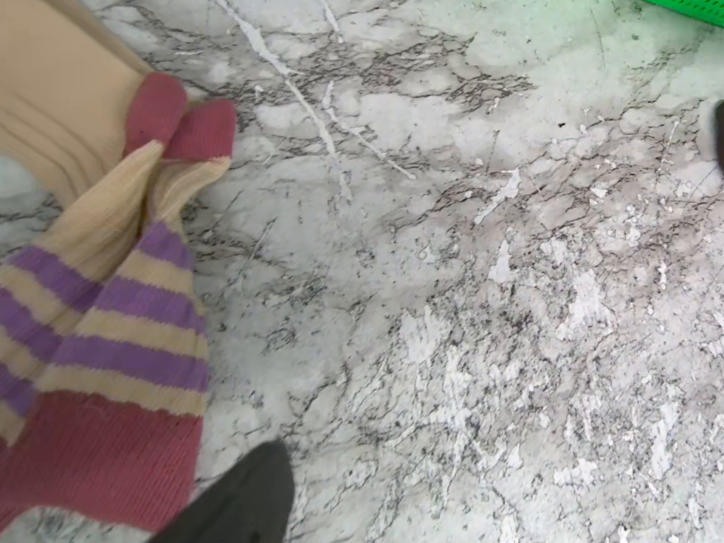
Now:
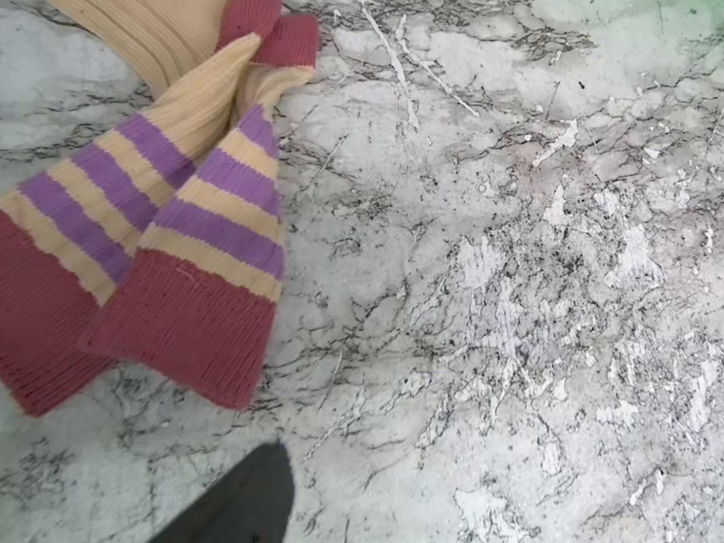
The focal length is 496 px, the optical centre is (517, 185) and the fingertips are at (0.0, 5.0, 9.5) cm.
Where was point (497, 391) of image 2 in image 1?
[448, 468]
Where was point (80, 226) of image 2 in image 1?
out of view
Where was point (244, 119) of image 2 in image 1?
[147, 237]
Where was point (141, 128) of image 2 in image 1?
[37, 258]
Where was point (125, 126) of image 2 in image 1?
[20, 258]
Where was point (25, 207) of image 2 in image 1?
out of view
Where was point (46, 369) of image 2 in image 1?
out of view
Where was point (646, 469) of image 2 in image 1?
[609, 527]
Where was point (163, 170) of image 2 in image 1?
[66, 297]
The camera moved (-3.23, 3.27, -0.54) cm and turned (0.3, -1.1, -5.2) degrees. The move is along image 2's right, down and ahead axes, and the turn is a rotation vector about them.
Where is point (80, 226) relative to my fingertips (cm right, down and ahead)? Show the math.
Same point in image 1: out of view, so can't triangulate
Depth by eye ~ 20.2 cm
Right of the camera ~ -17.9 cm
Down from the camera ~ 1.5 cm
From the fingertips = (right, down, depth) - fingertips = (-17.9, 1.5, 20.2) - (0.0, 5.0, 9.5) = (-17.9, -3.5, 10.7) cm
Between the fingers? no
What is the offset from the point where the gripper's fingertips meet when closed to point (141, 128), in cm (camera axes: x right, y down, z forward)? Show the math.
Same point in image 1: (37, 258)
Lens distortion: small
Without the rotation = (37, 258) rotated by (-0.3, 1.1, 5.2) degrees = (50, 217)
Disparity in x = 50 - 141 = -91 px
Pixels from centre = 50 - 517 = -467 px
Depth = (focal length * move right - pixels from centre * move ahead) / disparity = (496 * (-3.23) - (-467) * (-0.54)) / (-91) = (-1602.08 - 252.18) / (-91) = -1854.26 / (-91) = 20.4 cm
Right of the camera ~ -15.6 cm
Down from the camera ~ -2.2 cm
From the fingertips = (right, down, depth) - fingertips = (-15.6, -2.2, 20.4) - (0.0, 5.0, 9.5) = (-15.6, -7.2, 10.9) cm
Between the fingers? no
